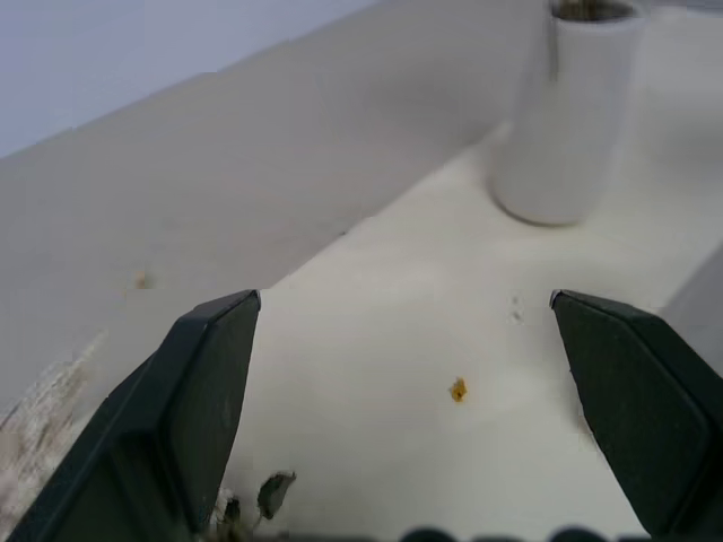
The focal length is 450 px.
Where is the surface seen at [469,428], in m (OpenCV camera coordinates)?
(0.059, 0.086, 0.245)

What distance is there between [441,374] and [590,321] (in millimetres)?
189

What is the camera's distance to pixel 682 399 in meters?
0.062

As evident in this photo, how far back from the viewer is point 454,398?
0.847 feet

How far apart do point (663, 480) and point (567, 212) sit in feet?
0.937

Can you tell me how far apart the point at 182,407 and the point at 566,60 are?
286mm

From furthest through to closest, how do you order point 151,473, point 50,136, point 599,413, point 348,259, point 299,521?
1. point 50,136
2. point 348,259
3. point 299,521
4. point 599,413
5. point 151,473

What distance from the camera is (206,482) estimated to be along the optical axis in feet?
0.230

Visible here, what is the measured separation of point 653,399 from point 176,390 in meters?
0.072

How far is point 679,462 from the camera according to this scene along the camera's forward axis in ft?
0.209

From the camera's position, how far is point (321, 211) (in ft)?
1.289

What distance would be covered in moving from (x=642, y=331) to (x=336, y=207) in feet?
1.106

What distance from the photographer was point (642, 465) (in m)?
0.072

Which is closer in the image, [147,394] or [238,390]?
[147,394]

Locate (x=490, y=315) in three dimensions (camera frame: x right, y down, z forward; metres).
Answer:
(0.086, 0.028, 0.297)

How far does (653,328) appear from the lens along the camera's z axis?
0.075m

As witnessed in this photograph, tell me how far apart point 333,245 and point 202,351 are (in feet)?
0.957

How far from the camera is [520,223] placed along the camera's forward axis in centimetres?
35.9

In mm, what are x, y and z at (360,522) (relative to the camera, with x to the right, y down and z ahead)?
(-1, 121, 215)

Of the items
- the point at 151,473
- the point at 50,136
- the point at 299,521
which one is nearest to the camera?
the point at 151,473

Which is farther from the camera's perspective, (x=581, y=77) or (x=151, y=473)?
(x=581, y=77)

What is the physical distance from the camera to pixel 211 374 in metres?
0.073

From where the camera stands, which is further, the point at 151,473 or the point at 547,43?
the point at 547,43
